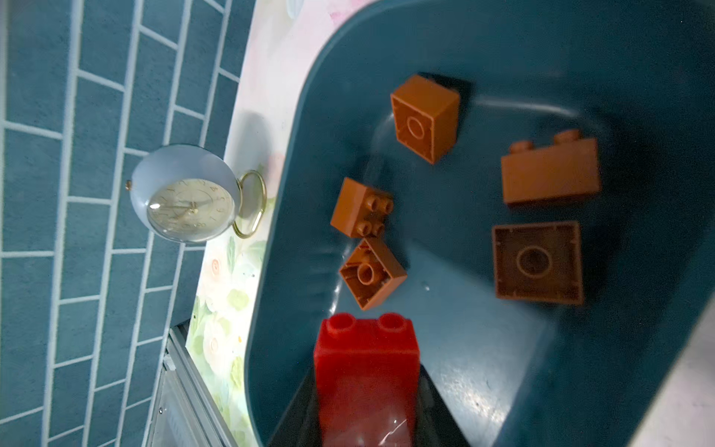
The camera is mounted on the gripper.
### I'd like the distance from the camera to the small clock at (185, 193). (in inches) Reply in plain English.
Estimated at 8.9 in.

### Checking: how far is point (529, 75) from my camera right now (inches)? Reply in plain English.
It's about 4.5 in away.

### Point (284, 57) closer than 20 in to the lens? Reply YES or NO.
YES

